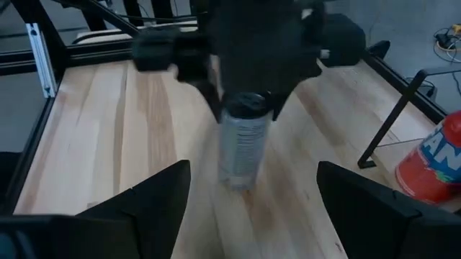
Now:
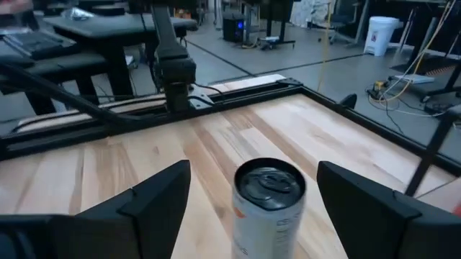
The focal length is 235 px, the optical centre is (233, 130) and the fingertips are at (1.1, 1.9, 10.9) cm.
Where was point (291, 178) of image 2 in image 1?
[262, 100]
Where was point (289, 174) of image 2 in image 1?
[263, 98]
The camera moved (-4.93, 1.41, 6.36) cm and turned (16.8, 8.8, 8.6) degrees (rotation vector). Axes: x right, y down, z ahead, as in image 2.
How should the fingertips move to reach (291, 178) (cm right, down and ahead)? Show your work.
In image 1: (262, 100)
Lens distortion: small
Corrected for the turn = (262, 100) rotated by (-16.8, -8.8, -8.6) degrees = (226, 168)
Parallax in x = 226 - 291 = -65 px
Pixels from centre = 226 - 233 = -7 px
Depth = (focal length · move right - pixels from centre · move ahead) / parallax = (235 · (-4.93) - (-7) · 6.36) / (-65) = (-1158.55 - (-44.52)) / (-65) = -1114.03 / (-65) = 17.1 cm
Right of the camera = (x - centre x) · depth / focal length = (291 - 233) · 17.1 / 235 = 4.2 cm
Down from the camera = (y - centre y) · depth / focal length = (178 - 130) · 17.1 / 235 = 3.5 cm
Offset = (right, down, depth) - fingertips = (4.2, 3.5, 17.1) - (1.1, 1.9, 10.9) = (3.1, 1.6, 6.2) cm
If I closed now, would that point be between the fingertips? no
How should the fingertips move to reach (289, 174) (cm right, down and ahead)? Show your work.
In image 1: (263, 98)
Lens distortion: small
Corrected for the turn = (263, 98) rotated by (-16.8, -8.8, -8.6) degrees = (227, 166)
Parallax in x = 227 - 289 = -62 px
Pixels from centre = 227 - 233 = -6 px
Depth = (focal length · move right - pixels from centre · move ahead) / parallax = (235 · (-4.93) - (-6) · 6.36) / (-62) = (-1158.55 - (-38.16)) / (-62) = -1120.39 / (-62) = 18.1 cm
Right of the camera = (x - centre x) · depth / focal length = (289 - 233) · 18.1 / 235 = 4.3 cm
Down from the camera = (y - centre y) · depth / focal length = (174 - 130) · 18.1 / 235 = 3.4 cm
Offset = (right, down, depth) - fingertips = (4.3, 3.4, 18.1) - (1.1, 1.9, 10.9) = (3.2, 1.5, 7.2) cm
If I closed now, would that point be between the fingertips? no
